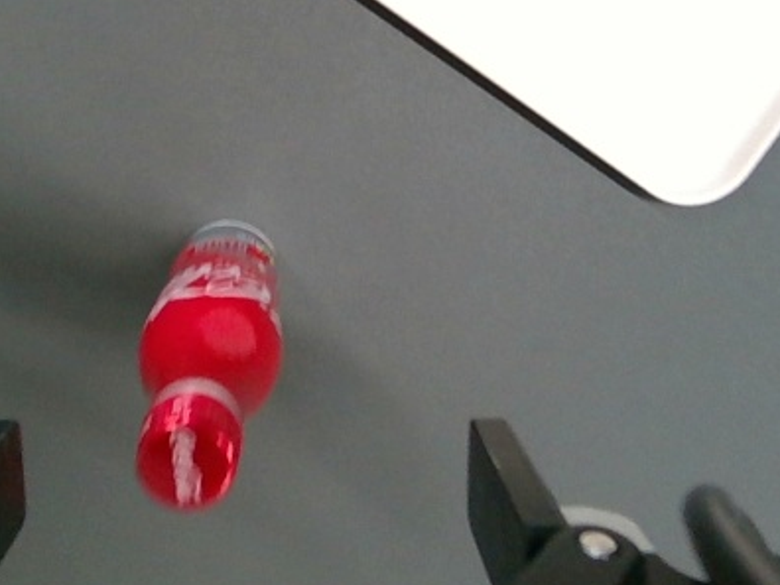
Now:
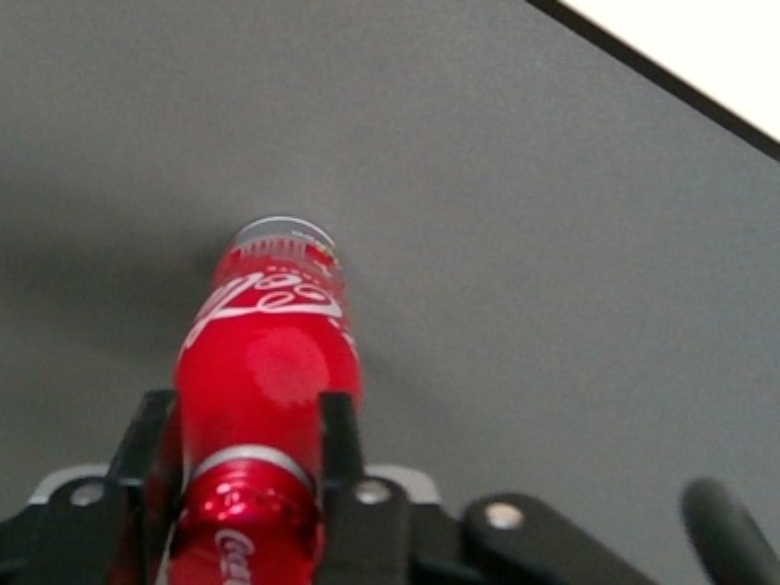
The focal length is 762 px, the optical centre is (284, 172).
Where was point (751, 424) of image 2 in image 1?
[606, 406]
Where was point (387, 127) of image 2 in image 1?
[318, 152]
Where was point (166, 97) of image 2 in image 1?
[138, 119]
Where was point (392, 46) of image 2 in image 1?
[326, 87]
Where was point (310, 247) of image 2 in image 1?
[250, 247]
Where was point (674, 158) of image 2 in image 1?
[550, 188]
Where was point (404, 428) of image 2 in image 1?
[324, 399]
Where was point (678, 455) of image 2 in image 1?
[546, 429]
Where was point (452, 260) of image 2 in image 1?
[367, 263]
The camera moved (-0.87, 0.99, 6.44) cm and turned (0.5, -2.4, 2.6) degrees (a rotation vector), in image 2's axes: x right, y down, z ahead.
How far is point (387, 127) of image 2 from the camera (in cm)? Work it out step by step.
Same point in image 1: (318, 152)
Lens distortion: small
With the camera's turn undone = (318, 152) rotated by (-0.5, 2.4, -2.6) degrees = (349, 156)
Parallax in x = 349 - 387 = -38 px
Pixels from centre = 349 - 284 = 65 px
Depth = (focal length · move right - pixels from centre · move ahead) / parallax = (762 · (-0.87) - 65 · 6.44) / (-38) = (-662.94 - 418.6) / (-38) = -1081.54 / (-38) = 28.5 cm
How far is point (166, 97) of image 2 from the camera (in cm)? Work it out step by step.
Same point in image 1: (138, 119)
Lens distortion: small
With the camera's turn undone = (138, 119) rotated by (-0.5, 2.4, -2.6) degrees = (169, 132)
Parallax in y = 132 - 97 = 35 px
Pixels from centre = 132 - 172 = -40 px
Depth = (focal length · move down - pixels from centre · move ahead) / parallax = (762 · 0.99 - (-40) · 6.44) / 35 = (754.38 - (-257.6)) / 35 = 1011.98 / 35 = 28.9 cm
